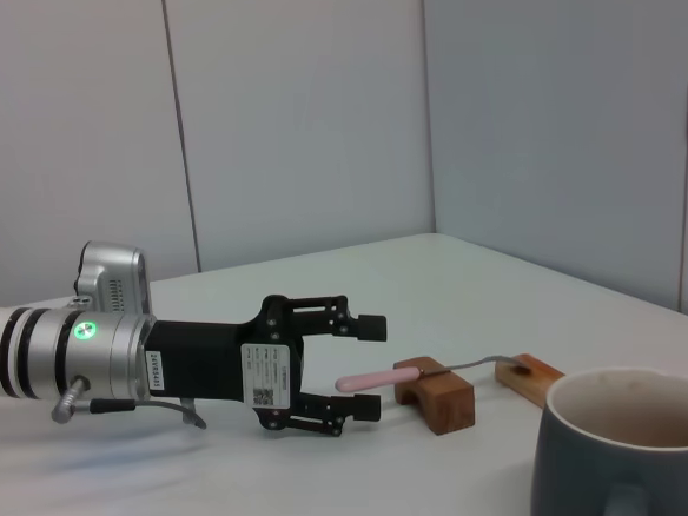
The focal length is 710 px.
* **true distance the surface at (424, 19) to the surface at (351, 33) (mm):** 100
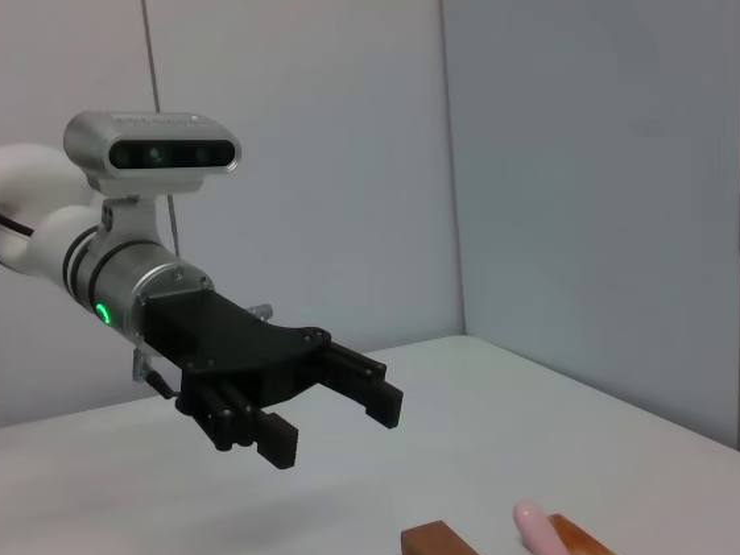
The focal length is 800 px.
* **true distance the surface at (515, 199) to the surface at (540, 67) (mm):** 139
